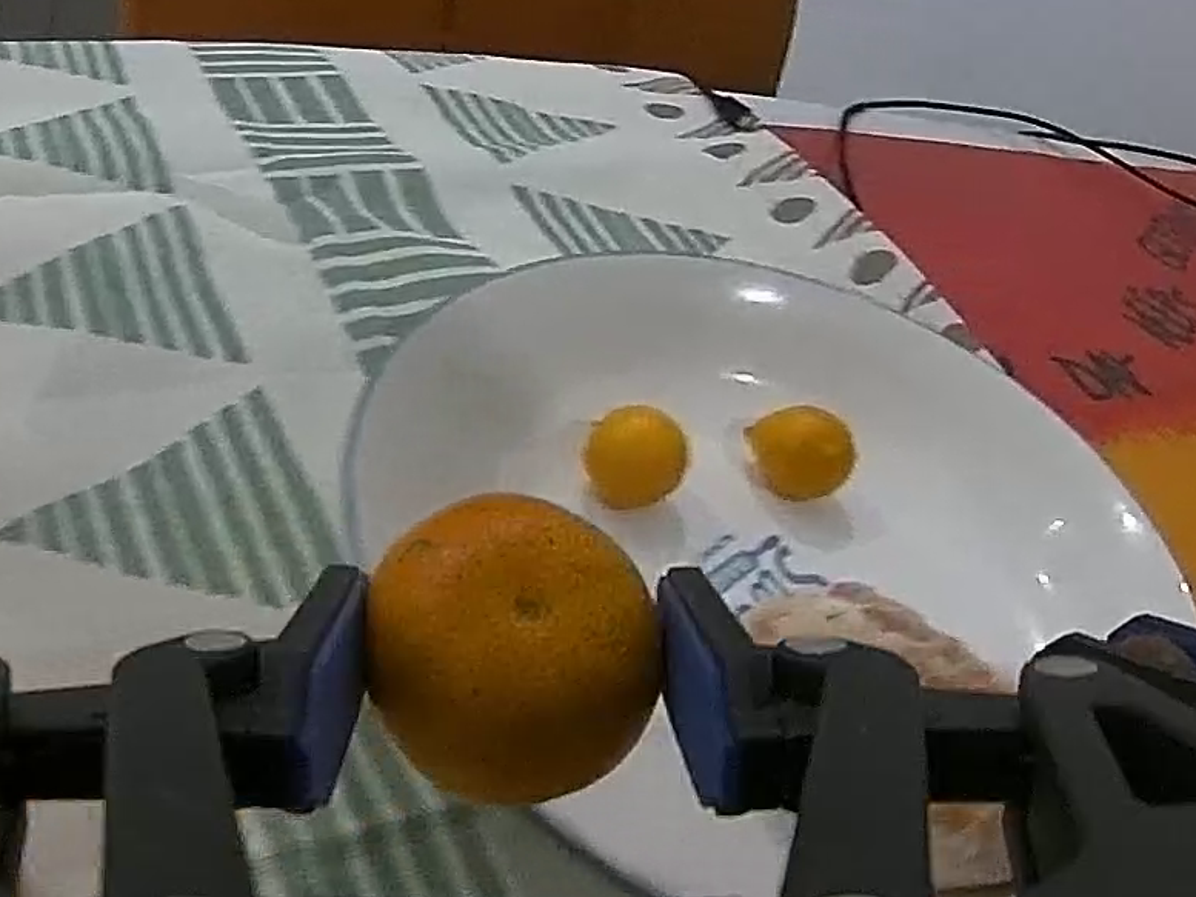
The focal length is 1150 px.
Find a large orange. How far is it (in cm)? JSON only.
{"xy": [510, 616], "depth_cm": 12.9}
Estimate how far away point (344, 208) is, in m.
0.359
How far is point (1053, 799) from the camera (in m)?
0.077
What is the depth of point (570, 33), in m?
0.789
